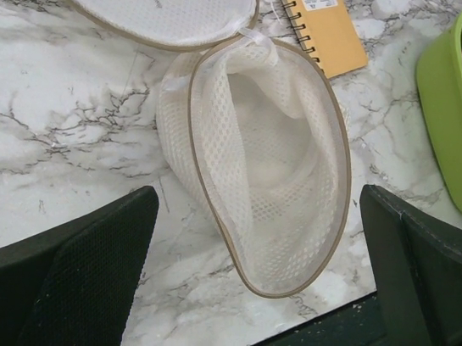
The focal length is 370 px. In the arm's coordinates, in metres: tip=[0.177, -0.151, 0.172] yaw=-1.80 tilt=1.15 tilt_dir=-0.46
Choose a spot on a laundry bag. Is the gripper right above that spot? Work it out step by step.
Laundry bag: pixel (249, 119)
Where the gripper would land: (202, 203)
Error right in the image ≈ 0.069 m
Error up in the image ≈ 0.084 m
Image right, in the arm's axes = (cos(yaw), sin(yaw)) = (cos(-1.80), sin(-1.80)) = (-0.227, -0.974)
Image up, in the arm's axes = (-sin(yaw), cos(yaw)) = (0.974, -0.227)
Move = error right · image right + error up · image up = 0.069 · (-0.227, -0.974) + 0.084 · (0.974, -0.227) = (0.066, -0.086) m
New position = tip + move = (0.177, -0.151) + (0.066, -0.086) = (0.243, -0.237) m
Distance to move = √(0.066² + (-0.086)²) = 0.108 m
Lined up (within 0.02 m)? 0.108 ≥ 0.02, so no
